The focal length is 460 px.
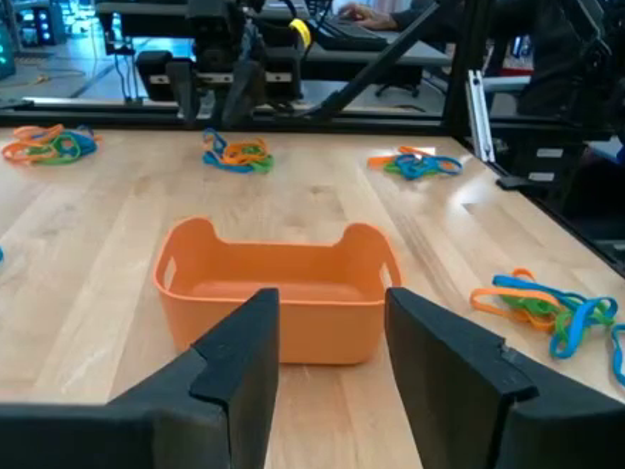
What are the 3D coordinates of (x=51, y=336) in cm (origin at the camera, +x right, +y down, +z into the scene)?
(-17.7, 6.9, 30.2)

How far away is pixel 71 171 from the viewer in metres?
0.542

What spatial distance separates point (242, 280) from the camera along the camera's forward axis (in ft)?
1.186

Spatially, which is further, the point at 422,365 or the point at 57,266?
the point at 57,266

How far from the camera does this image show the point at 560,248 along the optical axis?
1.514 feet

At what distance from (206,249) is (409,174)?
1.092 ft

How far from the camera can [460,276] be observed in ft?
1.327

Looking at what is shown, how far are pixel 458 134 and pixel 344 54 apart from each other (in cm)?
38.9

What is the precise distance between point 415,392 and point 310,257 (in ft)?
0.894

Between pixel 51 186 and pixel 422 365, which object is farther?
pixel 51 186

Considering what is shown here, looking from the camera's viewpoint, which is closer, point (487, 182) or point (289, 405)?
point (289, 405)

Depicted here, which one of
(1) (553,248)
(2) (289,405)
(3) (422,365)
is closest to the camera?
(3) (422,365)

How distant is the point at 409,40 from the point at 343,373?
1.826 feet

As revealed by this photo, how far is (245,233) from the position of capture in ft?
1.452

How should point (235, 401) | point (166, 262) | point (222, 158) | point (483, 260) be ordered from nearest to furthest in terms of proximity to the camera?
point (235, 401), point (166, 262), point (483, 260), point (222, 158)

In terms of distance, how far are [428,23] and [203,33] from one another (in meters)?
0.352

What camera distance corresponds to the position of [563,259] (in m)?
0.442

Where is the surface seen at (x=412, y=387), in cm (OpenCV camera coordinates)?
(1.9, 2.9, 8.9)

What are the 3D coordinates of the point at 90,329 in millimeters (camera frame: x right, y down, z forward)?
(-154, 66, 311)

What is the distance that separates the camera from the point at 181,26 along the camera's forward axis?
3.242 feet

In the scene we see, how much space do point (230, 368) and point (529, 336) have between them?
1.078 ft

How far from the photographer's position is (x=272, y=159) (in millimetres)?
599

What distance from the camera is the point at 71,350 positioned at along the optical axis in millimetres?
292
